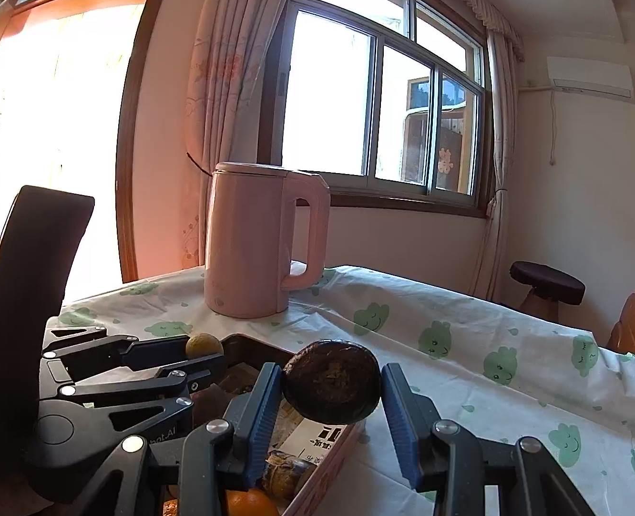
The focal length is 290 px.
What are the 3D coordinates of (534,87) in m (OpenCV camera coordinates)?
(1.796, -1.551, 1.658)

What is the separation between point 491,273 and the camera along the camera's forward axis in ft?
6.523

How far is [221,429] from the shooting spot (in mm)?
68

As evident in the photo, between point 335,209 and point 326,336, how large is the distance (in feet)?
3.360

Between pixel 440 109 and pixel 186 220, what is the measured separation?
5.362 ft

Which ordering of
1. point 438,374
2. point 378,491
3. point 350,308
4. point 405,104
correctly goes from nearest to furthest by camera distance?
point 378,491
point 438,374
point 350,308
point 405,104

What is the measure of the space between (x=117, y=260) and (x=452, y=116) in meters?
2.166

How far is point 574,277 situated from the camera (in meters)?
1.625

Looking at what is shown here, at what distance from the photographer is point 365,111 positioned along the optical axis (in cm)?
139.3

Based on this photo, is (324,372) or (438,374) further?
(438,374)

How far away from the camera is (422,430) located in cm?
6.6

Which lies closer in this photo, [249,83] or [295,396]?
[295,396]

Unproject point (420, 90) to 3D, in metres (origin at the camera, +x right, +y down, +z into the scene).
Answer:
(0.630, -1.088, 1.567)

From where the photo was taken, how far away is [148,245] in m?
0.952

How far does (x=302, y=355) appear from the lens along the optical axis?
0.116 m

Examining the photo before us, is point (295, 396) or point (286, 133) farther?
point (286, 133)

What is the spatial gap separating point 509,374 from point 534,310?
5.873 ft

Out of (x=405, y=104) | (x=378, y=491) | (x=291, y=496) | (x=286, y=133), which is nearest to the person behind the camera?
(x=291, y=496)

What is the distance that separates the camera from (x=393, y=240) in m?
1.572

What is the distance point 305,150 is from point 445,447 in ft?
4.423

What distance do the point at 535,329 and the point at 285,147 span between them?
1177mm

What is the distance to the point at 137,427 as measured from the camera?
81 mm

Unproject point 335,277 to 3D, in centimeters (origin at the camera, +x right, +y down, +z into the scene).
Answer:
(2.8, 3.1, 45.9)
